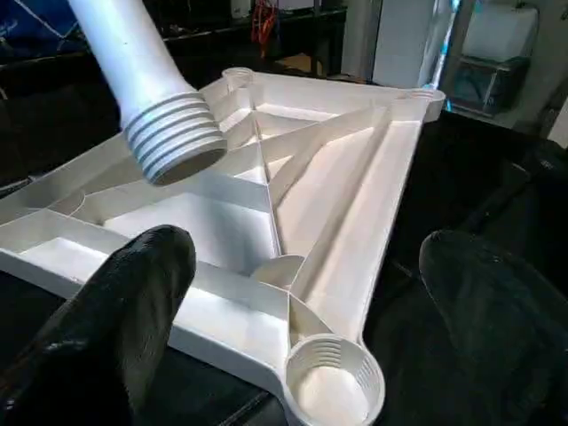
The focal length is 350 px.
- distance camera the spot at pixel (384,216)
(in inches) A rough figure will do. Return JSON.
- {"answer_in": 13}
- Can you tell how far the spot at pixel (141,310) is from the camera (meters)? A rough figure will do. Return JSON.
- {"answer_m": 0.07}
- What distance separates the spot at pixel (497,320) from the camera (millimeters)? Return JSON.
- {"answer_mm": 69}
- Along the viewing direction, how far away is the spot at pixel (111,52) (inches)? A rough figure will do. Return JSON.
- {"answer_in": 7}
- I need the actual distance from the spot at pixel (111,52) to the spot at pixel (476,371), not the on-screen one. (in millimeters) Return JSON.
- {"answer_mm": 199}
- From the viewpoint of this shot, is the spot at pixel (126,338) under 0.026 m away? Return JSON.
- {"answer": false}
